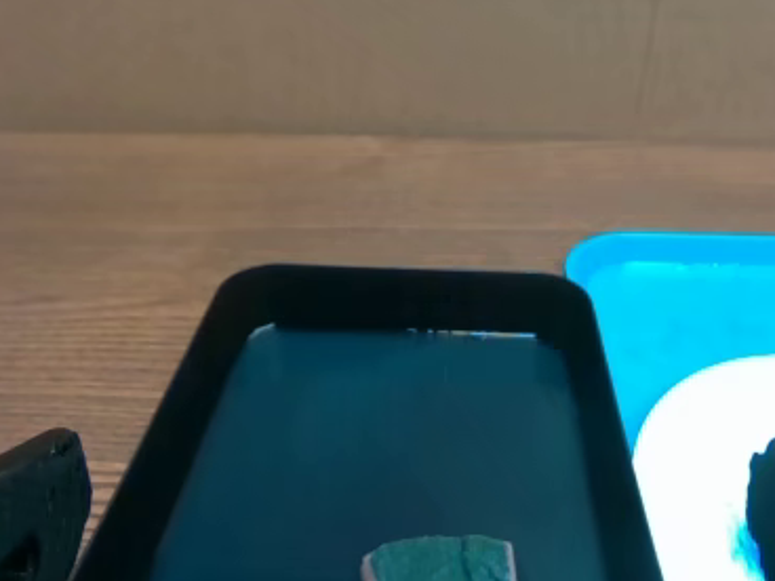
Looking down the gripper's axis, the fingertips are behind the light blue plate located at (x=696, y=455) by 14.6 centimeters.
Ignoring sideways offset, the narrower black tray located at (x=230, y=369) is ahead of the fingertips along the tool axis by 20.6 centimeters.
Compared with the jaws, the narrower black tray is off to the left.
Along the gripper's pointing direction, the green sponge lies ahead of the fingertips by 8.2 centimeters.
With respect to the fingers, the light blue plate is located on the right.
The lateral offset of the green sponge from the gripper fingertips is 0.7 centimeters right.
Measured in the wrist cam image, the green sponge's vertical distance from the end effector's aim line is 13.0 centimeters down.
